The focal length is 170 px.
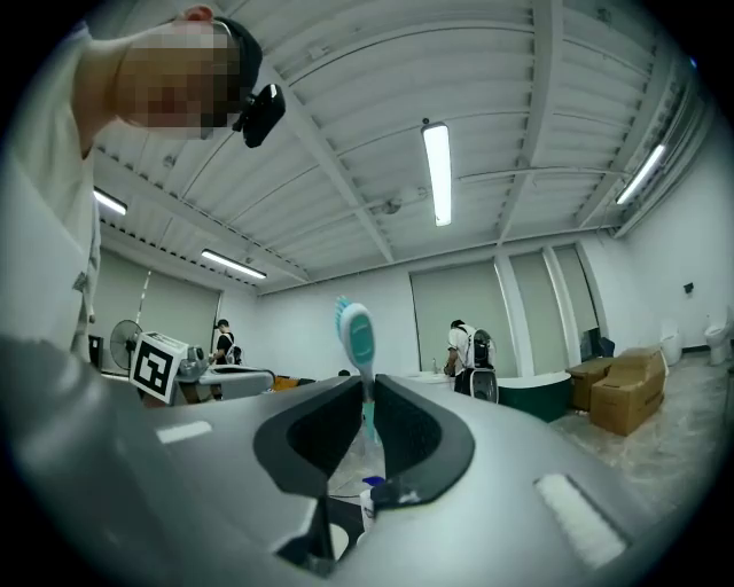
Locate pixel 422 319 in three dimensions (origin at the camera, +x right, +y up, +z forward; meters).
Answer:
(0.927, -0.494, 2.876)

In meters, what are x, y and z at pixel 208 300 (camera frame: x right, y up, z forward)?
(-3.950, -0.256, 3.363)

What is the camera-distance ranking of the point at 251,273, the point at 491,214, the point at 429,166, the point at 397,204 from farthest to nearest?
1. the point at 251,273
2. the point at 491,214
3. the point at 397,204
4. the point at 429,166

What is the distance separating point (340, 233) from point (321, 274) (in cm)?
132.9

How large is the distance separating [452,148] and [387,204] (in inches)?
33.22

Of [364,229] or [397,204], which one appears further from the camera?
[364,229]

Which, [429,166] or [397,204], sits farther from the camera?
[397,204]

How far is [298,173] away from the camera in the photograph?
1.477 m

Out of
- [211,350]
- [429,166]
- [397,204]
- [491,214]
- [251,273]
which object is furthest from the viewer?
[211,350]

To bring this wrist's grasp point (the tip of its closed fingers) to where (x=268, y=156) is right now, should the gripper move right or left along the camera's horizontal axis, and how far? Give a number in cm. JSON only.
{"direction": "left", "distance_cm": 91.5}

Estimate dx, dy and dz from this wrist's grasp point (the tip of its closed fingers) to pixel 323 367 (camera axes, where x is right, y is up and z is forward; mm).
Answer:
(-857, -1440, 3035)

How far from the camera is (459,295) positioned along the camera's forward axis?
2.752 m

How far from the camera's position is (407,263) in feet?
10.301

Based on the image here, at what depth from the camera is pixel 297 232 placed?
7.657ft

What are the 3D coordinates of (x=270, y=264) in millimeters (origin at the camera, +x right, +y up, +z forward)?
(-1741, 466, 2806)

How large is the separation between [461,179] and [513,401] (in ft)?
8.089

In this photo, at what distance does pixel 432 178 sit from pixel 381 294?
216.7 centimetres

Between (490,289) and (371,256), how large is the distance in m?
2.188

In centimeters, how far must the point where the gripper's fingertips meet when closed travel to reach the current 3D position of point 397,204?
169.9

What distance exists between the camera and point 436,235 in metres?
2.636

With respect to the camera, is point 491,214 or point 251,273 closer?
point 491,214

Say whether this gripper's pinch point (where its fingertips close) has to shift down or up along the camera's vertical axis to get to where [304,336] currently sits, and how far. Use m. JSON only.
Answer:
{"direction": "down", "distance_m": 0.932}

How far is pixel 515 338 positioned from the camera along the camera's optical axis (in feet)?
6.975

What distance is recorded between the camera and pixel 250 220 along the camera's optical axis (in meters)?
2.016

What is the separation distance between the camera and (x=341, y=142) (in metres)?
1.224

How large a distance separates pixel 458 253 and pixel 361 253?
1721 mm

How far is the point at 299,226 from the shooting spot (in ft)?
7.451
